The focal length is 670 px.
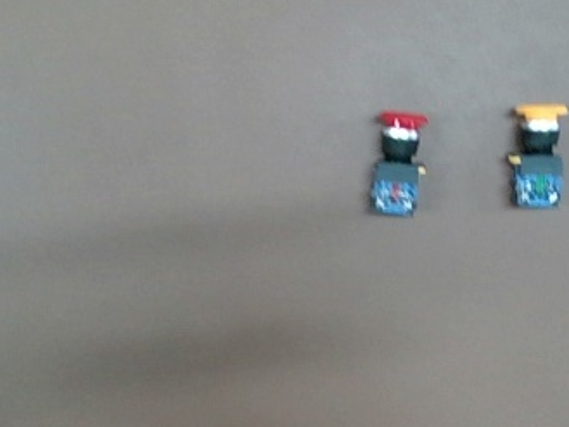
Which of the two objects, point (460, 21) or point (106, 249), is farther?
point (106, 249)

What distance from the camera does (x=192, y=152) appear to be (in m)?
0.555

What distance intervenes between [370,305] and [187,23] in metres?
0.268

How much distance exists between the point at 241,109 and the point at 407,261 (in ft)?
0.594

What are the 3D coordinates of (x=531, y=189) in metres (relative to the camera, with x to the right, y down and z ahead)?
(0.188, -0.019, 0.499)

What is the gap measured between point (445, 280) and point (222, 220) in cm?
19.0

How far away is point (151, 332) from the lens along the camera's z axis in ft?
1.892

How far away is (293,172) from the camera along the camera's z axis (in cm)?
54.7

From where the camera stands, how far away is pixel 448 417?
21.83 inches

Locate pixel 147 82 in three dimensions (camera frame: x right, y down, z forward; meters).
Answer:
(-0.107, -0.103, 0.553)

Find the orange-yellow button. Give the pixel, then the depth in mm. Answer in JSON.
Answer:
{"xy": [537, 159], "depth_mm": 495}

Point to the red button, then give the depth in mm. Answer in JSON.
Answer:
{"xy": [398, 165], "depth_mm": 509}

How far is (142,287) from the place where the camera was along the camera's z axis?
1.881 feet

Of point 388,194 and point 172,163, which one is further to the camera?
point 172,163

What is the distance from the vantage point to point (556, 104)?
515mm

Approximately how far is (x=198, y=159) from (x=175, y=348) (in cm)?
16.1

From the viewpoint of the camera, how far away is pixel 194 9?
1.778ft

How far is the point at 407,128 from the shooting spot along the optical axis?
507 millimetres
